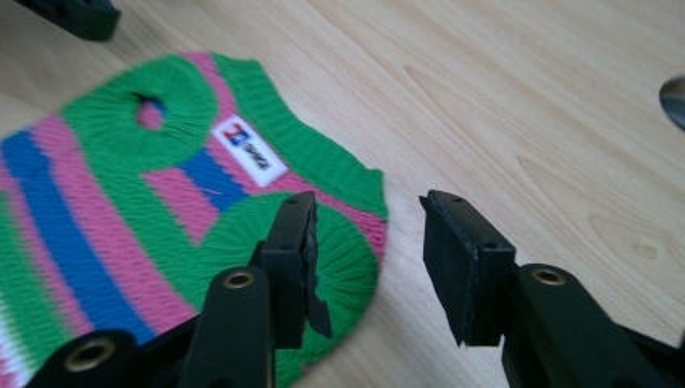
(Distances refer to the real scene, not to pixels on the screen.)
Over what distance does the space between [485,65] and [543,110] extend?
1.57 inches

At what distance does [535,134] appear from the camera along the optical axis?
17.3 cm

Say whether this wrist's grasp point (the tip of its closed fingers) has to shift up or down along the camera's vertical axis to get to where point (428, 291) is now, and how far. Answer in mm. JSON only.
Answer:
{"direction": "down", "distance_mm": 32}

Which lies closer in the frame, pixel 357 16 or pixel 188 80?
pixel 188 80

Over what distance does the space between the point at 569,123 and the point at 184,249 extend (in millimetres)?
190

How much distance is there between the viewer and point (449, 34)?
205mm

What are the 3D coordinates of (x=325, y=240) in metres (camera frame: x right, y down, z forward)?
(-0.007, 0.019, 0.141)

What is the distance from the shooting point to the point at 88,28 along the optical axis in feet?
0.516

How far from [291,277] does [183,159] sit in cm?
11.4

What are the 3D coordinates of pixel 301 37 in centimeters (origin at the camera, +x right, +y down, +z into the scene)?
(-2.4, -9.0, 20.3)

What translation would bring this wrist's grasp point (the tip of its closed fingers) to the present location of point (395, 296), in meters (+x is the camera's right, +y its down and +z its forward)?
(0.012, 0.034, 0.025)

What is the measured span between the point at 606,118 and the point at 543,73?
39 millimetres

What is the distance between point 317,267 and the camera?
0.136 m

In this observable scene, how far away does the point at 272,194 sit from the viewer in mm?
151

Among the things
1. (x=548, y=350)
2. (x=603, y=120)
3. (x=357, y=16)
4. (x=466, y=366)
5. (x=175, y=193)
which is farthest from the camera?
(x=357, y=16)

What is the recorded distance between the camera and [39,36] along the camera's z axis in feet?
0.660

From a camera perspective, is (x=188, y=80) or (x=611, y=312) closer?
(x=611, y=312)

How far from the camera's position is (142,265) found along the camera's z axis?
0.447 ft

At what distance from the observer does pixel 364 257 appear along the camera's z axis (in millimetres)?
141

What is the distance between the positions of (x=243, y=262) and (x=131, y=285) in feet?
0.139

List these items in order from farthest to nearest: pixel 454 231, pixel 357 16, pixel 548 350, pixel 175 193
pixel 357 16 > pixel 175 193 > pixel 454 231 > pixel 548 350

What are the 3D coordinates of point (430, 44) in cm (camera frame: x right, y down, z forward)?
(5.1, -8.6, 20.1)

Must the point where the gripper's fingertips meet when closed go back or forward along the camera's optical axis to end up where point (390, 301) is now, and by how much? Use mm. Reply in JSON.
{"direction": "forward", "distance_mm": 25}

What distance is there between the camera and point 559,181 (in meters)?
0.161

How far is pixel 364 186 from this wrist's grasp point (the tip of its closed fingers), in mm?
43

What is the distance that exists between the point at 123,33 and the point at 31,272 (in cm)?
14.3
